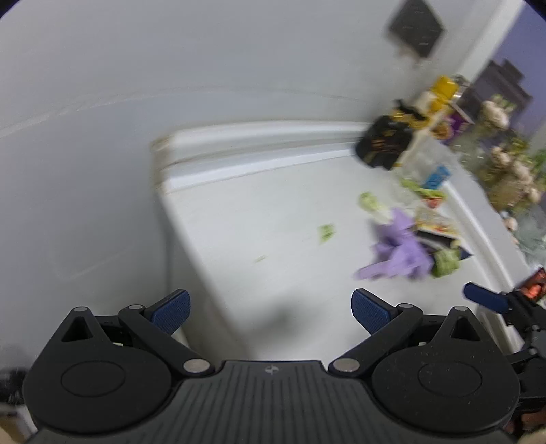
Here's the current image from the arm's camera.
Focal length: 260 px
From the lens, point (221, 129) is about 10 in away.
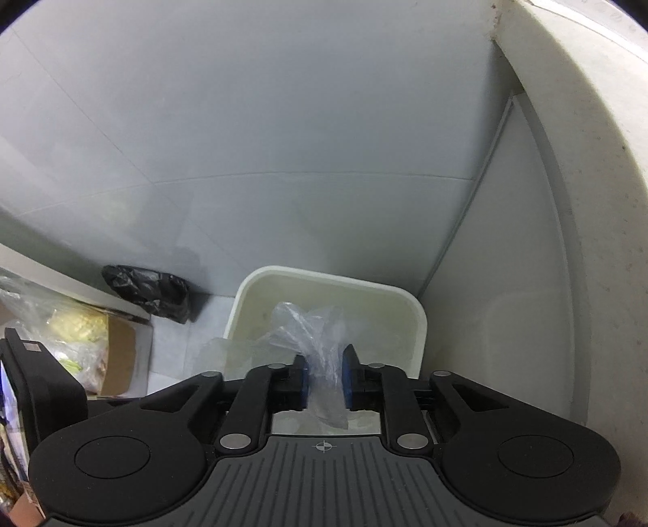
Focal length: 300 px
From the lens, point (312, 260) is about 18 in away.
